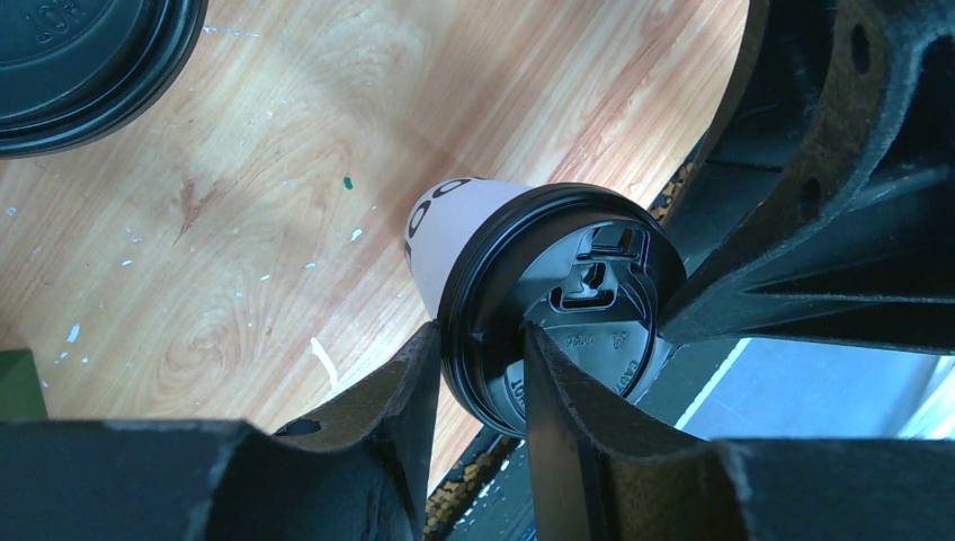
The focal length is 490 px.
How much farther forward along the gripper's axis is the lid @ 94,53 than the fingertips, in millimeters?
Around 8 mm to go.
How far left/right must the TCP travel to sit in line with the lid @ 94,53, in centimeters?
Just about 7 cm to the left.
